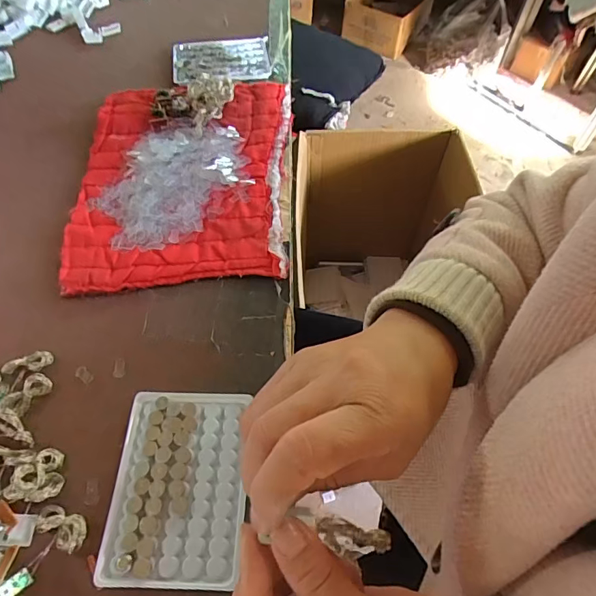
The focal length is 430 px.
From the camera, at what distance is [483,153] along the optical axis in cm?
157.7

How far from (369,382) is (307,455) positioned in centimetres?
4.2

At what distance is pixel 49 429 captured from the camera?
0.34m

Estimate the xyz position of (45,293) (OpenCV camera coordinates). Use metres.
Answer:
(-0.235, -0.004, 0.404)

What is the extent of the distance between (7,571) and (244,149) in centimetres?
43.1

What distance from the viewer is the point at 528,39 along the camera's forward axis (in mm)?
1762

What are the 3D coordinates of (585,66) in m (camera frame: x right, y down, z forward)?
(1.100, -0.886, 1.664)

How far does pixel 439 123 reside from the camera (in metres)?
1.72

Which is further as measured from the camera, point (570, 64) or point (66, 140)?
point (570, 64)

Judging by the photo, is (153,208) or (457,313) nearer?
(457,313)

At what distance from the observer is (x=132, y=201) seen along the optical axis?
1.484 feet

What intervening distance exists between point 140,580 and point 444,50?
2074mm

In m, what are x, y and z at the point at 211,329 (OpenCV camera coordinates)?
(-0.077, 0.028, 0.386)

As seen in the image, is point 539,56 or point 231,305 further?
point 539,56

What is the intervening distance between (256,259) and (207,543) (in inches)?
9.41

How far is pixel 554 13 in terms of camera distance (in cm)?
172.4

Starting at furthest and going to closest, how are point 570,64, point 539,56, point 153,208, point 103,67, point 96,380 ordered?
point 539,56, point 570,64, point 103,67, point 153,208, point 96,380

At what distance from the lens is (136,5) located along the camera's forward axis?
0.70 meters

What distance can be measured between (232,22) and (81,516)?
0.70 metres

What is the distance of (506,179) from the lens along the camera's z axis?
4.908 ft

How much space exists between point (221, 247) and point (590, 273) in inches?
12.15

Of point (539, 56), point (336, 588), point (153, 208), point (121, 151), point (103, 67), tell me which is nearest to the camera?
point (336, 588)

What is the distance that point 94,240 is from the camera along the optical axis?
1.416ft
